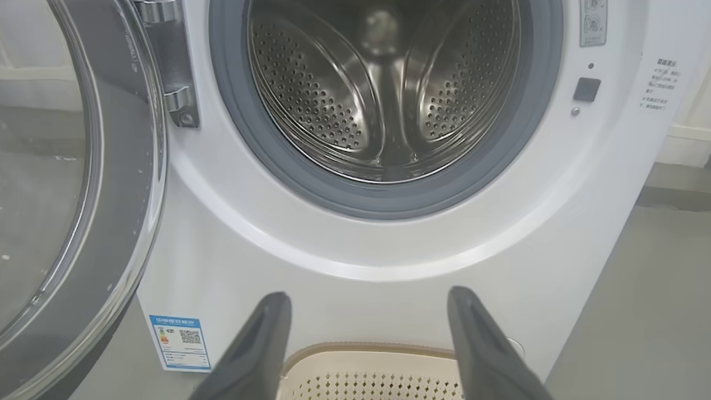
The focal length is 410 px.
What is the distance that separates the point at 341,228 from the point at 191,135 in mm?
188

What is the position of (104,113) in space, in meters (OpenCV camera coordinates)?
(-0.167, -0.057, 0.290)

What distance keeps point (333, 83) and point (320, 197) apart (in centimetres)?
33.0

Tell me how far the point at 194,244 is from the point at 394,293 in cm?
24.6

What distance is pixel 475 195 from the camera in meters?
0.466

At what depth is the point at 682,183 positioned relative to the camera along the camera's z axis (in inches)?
50.69

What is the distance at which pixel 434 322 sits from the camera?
1.721ft

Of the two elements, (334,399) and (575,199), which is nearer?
(575,199)

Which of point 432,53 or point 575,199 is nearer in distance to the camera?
point 575,199

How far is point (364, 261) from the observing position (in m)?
0.504

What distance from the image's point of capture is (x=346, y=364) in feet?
1.672

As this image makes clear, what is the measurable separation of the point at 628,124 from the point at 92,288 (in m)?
0.484

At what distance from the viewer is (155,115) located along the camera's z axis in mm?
273

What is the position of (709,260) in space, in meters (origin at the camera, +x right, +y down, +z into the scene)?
(0.937, 0.155, 0.991)

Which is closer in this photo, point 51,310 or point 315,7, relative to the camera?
point 51,310

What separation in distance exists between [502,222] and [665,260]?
81.5 cm

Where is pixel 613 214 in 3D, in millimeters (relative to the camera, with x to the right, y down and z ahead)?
(293, 16, 446)

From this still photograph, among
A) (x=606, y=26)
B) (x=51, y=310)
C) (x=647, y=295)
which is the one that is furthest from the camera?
(x=647, y=295)

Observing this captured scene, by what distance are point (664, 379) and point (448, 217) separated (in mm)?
538

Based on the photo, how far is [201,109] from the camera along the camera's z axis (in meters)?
0.433

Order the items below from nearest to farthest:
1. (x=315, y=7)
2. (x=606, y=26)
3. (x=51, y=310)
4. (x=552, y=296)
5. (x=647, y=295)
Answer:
(x=51, y=310), (x=606, y=26), (x=552, y=296), (x=315, y=7), (x=647, y=295)

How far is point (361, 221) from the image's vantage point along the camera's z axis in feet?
1.591

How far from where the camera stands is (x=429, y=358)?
1.646 feet
